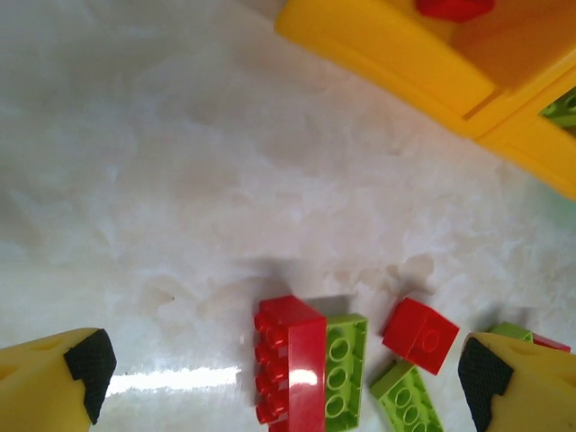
Query: How far from the camera would you say the lime green lego at [346, 364] is in cm? A rough figure will do.
Result: Approx. 19 cm.
Query: which is deeper the long red lego at [292, 360] or the point at [333, 244]
Result: The point at [333, 244].
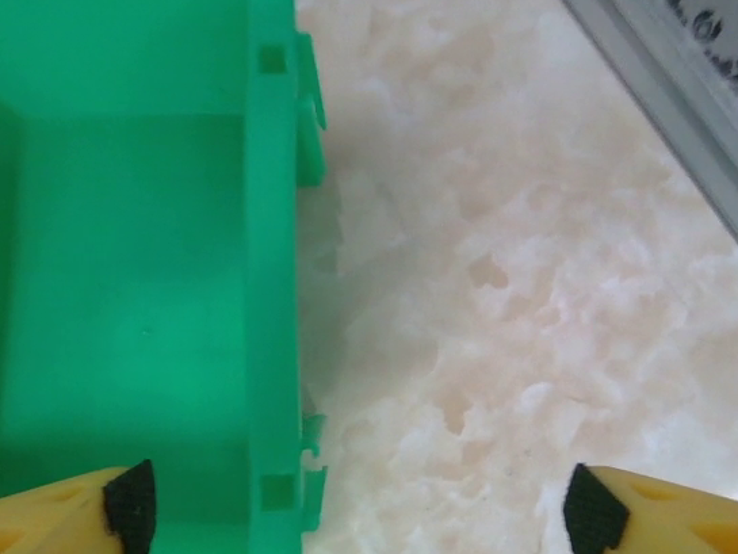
Query: How far from the camera would you say the point at [222, 454] is in cm? A rough figure will do.
Result: Approx. 18 cm.
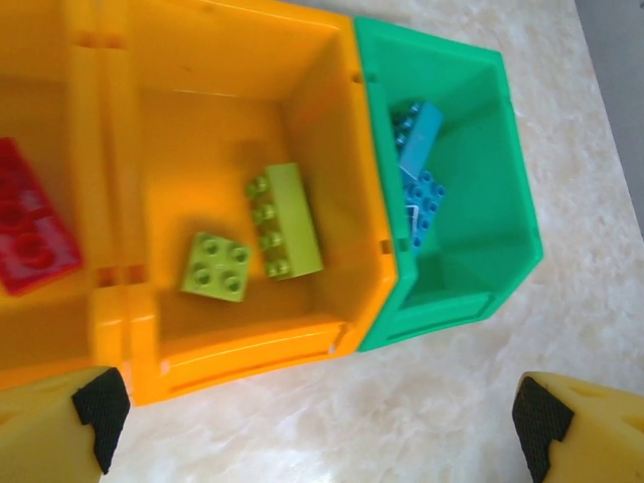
Query: How far from the camera would you say the green bin at [488, 171] is in cm? A rough figure will do.
Result: Approx. 27 cm.
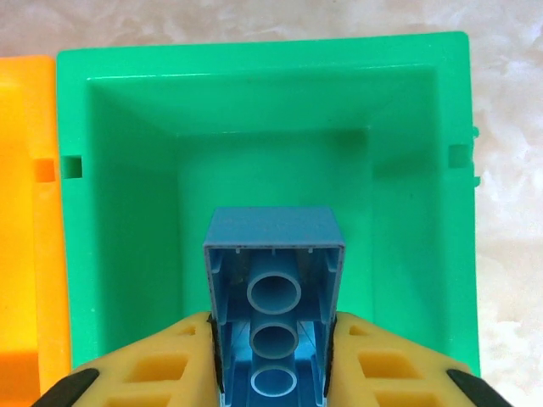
Query: How far from the camera would you say the green open-top plastic bin at [255, 64] is in cm? A rough figure will do.
Result: Approx. 10 cm.
